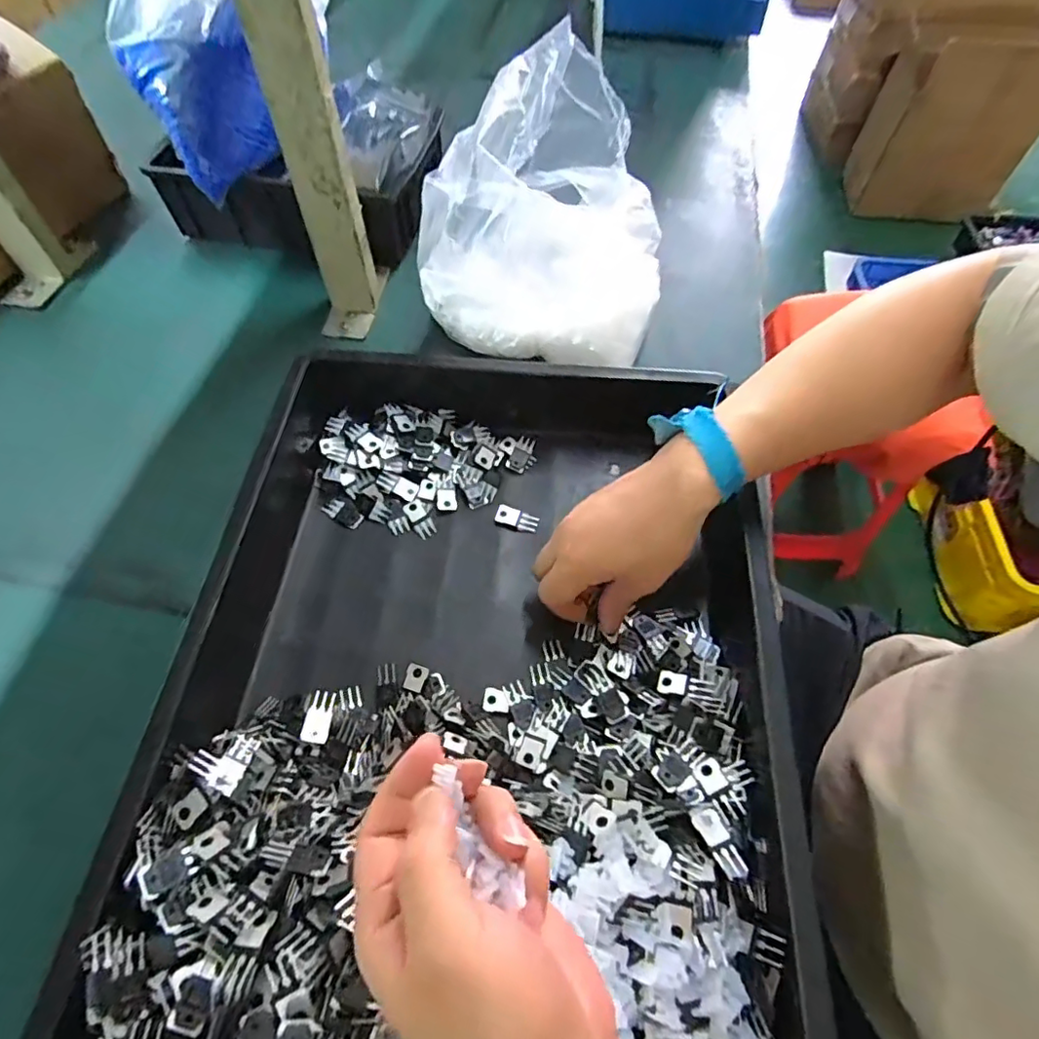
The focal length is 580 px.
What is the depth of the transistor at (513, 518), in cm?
47.7
